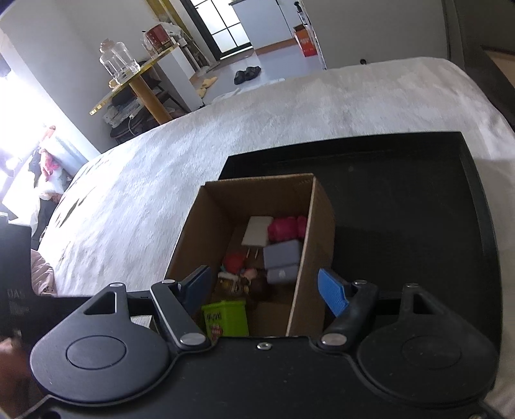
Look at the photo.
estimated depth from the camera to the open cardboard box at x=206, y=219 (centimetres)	29.3
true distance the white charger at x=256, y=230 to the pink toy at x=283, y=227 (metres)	0.042
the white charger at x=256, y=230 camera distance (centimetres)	30.5
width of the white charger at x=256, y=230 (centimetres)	3.1
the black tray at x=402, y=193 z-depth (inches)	11.0
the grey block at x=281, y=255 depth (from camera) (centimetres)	24.5
